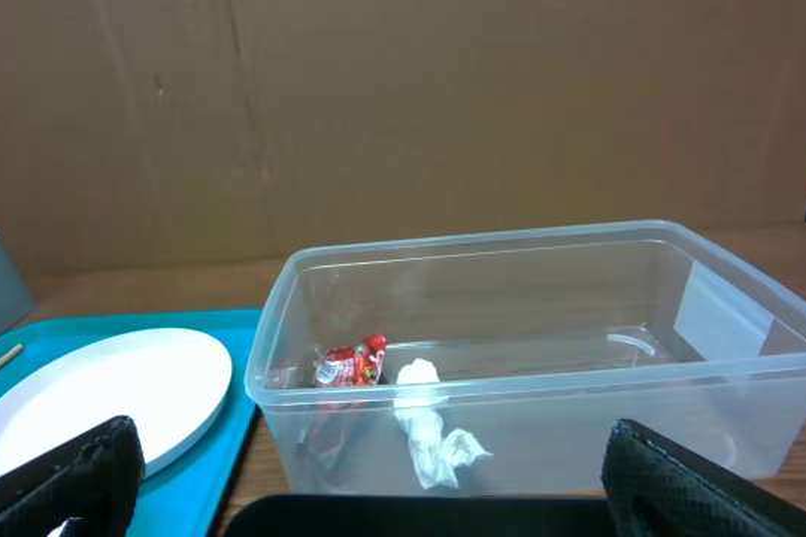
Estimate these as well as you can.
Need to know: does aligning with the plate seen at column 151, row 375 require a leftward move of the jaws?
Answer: yes
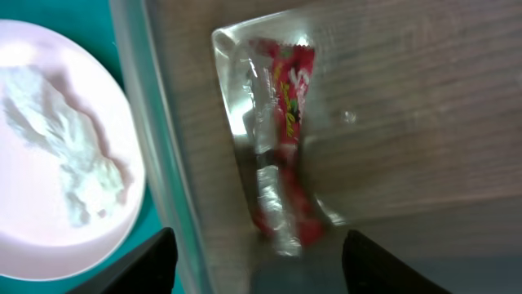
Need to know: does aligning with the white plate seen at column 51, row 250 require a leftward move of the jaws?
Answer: yes
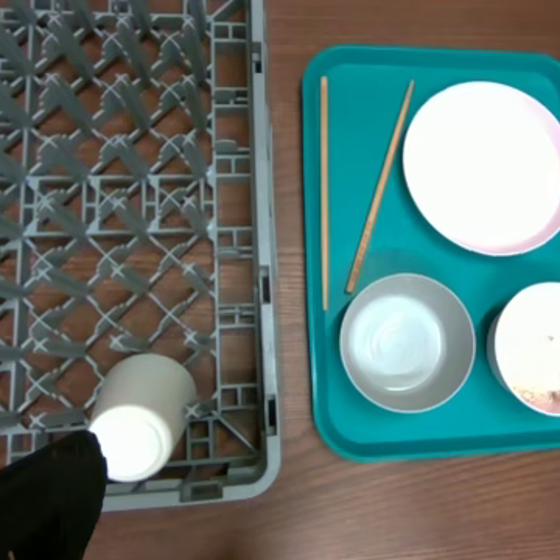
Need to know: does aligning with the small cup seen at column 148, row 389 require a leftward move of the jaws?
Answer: yes
